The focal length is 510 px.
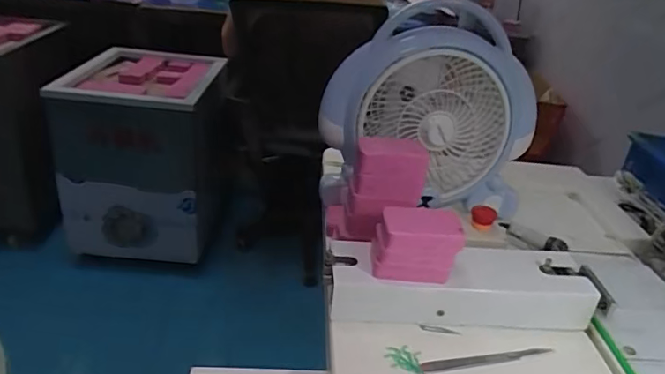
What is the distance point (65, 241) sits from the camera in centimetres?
158.2

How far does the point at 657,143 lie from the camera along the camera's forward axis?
868 mm

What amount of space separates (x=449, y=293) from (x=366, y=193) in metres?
0.129

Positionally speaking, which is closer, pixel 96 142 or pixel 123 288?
pixel 96 142

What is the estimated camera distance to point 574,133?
1.532 metres

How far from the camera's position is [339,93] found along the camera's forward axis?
2.033 feet

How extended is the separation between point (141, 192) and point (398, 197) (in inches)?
45.93

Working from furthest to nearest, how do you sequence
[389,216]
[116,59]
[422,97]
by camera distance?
[116,59] > [422,97] > [389,216]

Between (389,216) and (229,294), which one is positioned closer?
(389,216)

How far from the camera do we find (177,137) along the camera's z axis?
142.4 centimetres

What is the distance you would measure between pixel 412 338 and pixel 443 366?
0.040m

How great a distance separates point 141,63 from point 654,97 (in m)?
1.610

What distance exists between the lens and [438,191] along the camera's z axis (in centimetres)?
65.3

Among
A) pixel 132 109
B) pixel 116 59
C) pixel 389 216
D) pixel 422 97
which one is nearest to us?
pixel 389 216

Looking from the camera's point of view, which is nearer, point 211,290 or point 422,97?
point 422,97

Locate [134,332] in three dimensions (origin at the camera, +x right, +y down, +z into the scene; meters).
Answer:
(-0.626, 0.459, 1.610)

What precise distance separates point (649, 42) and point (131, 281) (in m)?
1.685

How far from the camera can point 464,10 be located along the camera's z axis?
0.589 metres

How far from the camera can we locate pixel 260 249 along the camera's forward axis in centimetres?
170.0

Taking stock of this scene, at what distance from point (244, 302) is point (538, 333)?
122.7 centimetres

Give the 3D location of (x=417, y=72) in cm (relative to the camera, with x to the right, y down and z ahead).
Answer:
(10.1, -13.5, 60.4)

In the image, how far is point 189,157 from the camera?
4.772ft

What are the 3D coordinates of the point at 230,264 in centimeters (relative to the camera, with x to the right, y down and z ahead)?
(-32.6, 24.7, 162.9)
